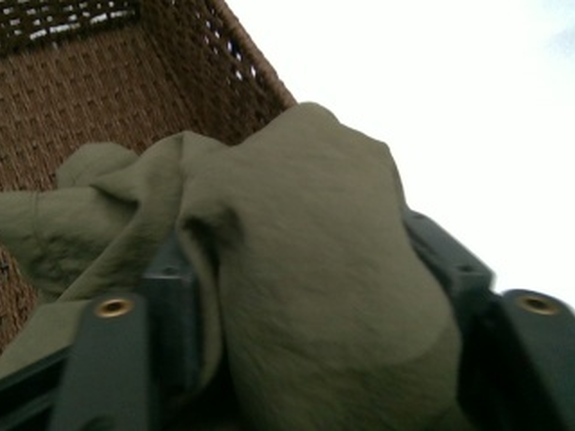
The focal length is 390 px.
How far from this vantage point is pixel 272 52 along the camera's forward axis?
33.8 cm

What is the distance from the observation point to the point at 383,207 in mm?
85

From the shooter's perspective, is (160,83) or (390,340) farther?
(160,83)

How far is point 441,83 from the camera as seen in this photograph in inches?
13.63

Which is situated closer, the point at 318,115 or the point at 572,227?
the point at 318,115

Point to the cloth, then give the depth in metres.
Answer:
(308, 243), 0.077 metres

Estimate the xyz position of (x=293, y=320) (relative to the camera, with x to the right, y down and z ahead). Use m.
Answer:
(0.001, 0.019, 0.072)

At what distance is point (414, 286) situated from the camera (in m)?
0.07

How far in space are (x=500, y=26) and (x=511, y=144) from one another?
0.492 feet

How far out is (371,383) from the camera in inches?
2.61

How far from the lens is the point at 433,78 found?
1.143 ft

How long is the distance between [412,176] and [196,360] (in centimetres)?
25.2

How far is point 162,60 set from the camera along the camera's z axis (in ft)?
0.99

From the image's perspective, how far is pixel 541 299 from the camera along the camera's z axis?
7.4 centimetres

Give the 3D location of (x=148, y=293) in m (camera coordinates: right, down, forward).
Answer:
(-0.028, 0.015, 0.075)

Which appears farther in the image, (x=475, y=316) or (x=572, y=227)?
(x=572, y=227)
